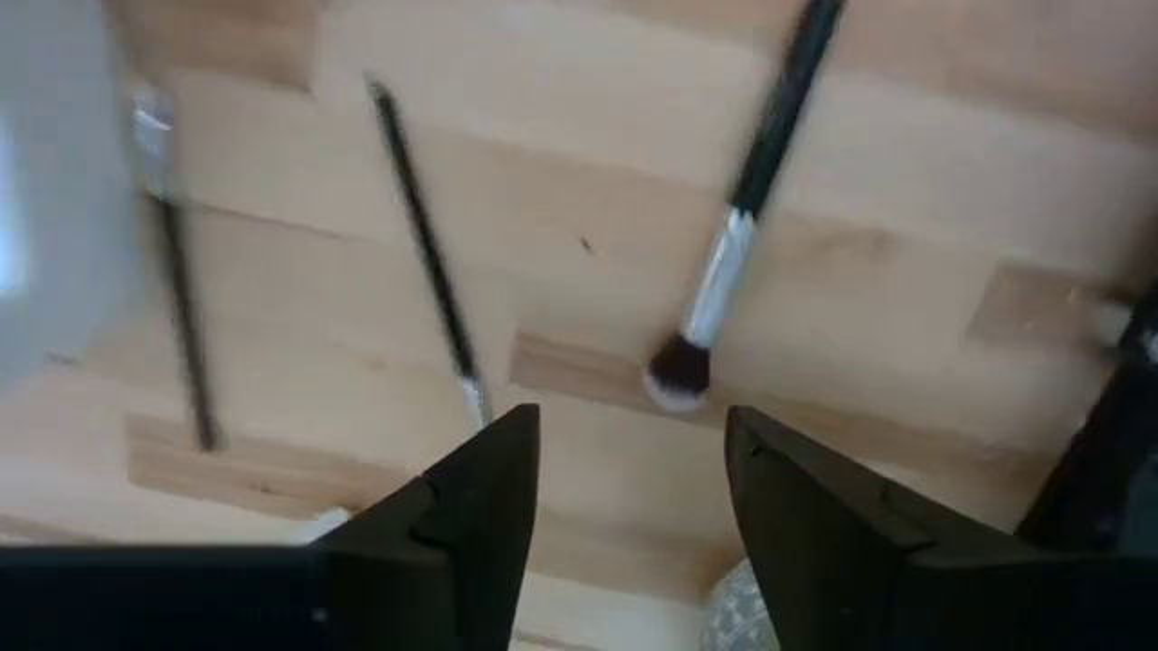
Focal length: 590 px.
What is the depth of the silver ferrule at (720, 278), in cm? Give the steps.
Actual size ≈ 5.2 cm
Edges: (695, 345), (747, 210)
Apparent size = √((747 - 695)² + (345 - 210)²) = 145 px
Depth = focal length × actual size / apparent size = 590 × 5.2 / 145 = 21.2 cm
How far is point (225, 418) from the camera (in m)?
0.24
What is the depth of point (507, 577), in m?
0.08
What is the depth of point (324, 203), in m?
0.21
